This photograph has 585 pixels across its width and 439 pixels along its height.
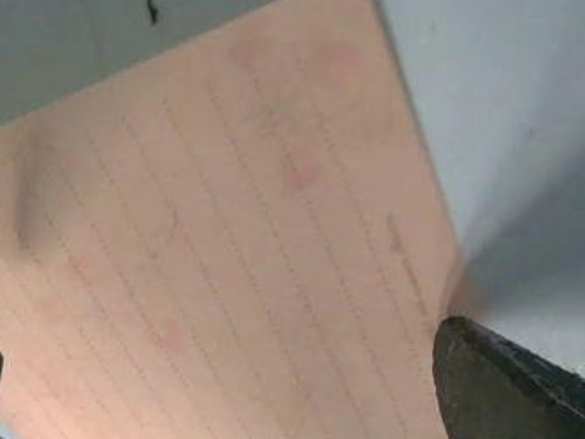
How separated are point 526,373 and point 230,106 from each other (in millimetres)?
77

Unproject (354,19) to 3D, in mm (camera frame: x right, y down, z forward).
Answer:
(10, -35, 133)

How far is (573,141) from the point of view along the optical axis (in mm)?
123

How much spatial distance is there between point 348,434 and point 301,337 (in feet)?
0.099

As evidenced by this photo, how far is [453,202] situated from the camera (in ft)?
0.463

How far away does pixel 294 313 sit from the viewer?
0.172m

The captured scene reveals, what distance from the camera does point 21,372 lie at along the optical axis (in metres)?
0.205

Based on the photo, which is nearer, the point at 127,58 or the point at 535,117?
the point at 535,117

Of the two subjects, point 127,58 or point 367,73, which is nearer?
point 367,73

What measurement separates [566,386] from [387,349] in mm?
64

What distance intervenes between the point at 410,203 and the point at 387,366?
43 millimetres

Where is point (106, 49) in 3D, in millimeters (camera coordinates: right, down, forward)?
(-44, -40, 174)

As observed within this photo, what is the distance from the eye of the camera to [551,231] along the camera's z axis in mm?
133

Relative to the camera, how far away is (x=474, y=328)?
0.135 m

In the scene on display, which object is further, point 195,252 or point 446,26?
point 195,252

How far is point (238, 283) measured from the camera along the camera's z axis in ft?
0.567

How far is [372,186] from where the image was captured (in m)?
0.149

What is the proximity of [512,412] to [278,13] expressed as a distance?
8.0 centimetres

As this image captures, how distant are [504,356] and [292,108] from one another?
0.202 ft

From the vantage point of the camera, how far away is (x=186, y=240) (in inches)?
6.73

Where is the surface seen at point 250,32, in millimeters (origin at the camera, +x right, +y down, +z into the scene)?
(-8, -36, 145)
